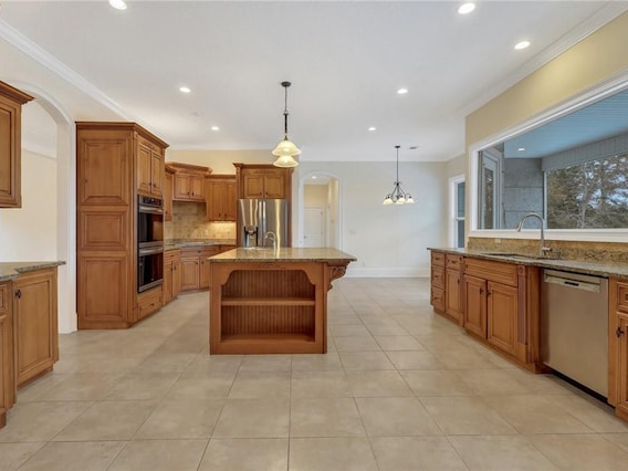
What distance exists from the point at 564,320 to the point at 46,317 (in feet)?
13.2

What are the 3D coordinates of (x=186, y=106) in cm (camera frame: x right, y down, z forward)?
(-182, -183, 431)

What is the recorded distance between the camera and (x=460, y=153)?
23.5 feet

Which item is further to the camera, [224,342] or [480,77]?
[480,77]

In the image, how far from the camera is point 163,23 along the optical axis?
101 inches

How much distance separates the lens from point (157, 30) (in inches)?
104

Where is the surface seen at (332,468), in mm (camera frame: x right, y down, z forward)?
(86, 1146, 1527)

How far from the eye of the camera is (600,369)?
215 centimetres

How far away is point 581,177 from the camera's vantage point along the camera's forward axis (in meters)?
3.03

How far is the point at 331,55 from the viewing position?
3.08 m

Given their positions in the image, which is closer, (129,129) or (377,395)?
(377,395)

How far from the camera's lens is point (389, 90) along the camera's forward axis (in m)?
3.89

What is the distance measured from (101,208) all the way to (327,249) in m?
2.78

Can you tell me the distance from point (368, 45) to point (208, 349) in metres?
3.31

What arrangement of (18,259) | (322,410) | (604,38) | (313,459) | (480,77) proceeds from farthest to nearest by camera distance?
(18,259) > (480,77) > (604,38) > (322,410) > (313,459)

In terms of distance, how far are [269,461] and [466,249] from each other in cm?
370

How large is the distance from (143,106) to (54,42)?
1.53 metres

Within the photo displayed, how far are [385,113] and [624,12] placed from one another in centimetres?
261

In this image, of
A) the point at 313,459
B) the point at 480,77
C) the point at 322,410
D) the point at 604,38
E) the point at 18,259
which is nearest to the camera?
the point at 313,459

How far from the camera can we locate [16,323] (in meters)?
1.93

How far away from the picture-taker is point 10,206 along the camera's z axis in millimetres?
2279

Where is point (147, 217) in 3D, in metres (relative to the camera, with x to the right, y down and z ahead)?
(-2.21, -0.24, 4.01)

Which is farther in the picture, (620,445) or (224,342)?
(224,342)
